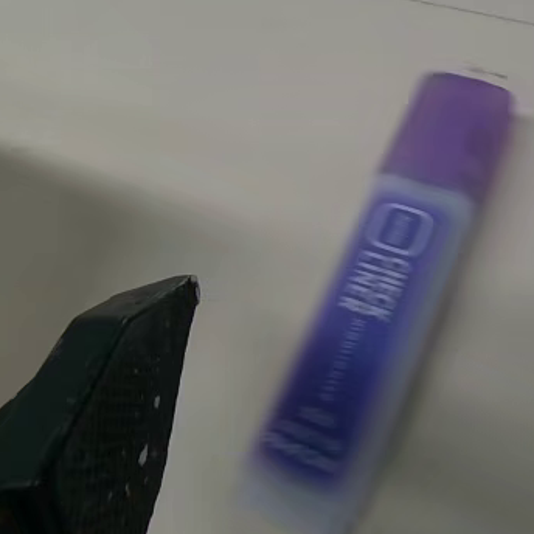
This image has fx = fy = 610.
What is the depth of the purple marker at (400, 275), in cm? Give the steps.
Actual size: about 11.5 cm
Edge pixels: (287, 525), (488, 82)
Apparent size = sqrt((488 - 287)^2 + (525 - 82)^2) = 486 px
Distance = focal length * actual size / apparent size = 610 * 11.5 / 486 = 14.4 cm
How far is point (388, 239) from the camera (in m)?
0.14
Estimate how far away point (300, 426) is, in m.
0.12
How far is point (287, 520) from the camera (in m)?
0.12
